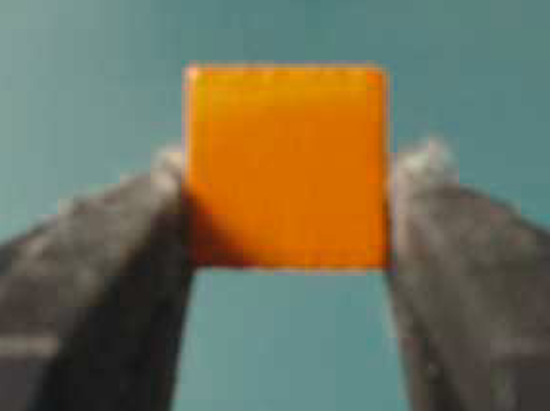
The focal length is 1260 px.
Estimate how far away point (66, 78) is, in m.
0.30
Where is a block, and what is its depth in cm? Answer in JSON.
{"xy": [284, 164], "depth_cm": 14.3}
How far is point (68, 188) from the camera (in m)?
0.29
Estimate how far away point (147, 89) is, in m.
0.30
